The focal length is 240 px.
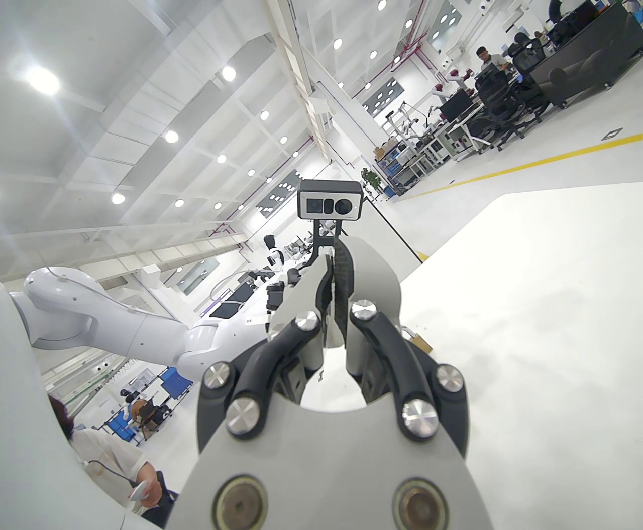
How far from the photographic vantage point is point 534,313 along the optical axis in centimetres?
26.5

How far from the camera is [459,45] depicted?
5497 mm

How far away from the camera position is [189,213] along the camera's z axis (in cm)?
557.5

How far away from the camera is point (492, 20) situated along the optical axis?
4656 mm

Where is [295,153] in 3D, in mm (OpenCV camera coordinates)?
(-768, -2716, 6664)

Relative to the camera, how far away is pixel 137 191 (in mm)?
3933

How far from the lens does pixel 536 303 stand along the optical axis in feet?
0.898

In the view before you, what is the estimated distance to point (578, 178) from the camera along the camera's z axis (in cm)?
159.8

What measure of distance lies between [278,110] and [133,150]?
125.33 inches

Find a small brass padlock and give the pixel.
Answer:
(420, 343)

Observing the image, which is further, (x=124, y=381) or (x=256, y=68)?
(x=124, y=381)

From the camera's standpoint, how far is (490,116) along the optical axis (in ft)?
11.775

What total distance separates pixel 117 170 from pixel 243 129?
245.9cm

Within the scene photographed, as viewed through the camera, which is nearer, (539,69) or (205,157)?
(539,69)

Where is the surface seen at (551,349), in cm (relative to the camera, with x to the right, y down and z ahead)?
(22.1, 9.5, 21.9)

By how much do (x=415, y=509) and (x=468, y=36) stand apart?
26.394 feet

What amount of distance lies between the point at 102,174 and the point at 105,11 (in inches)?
79.50

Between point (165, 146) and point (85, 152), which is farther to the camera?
point (165, 146)
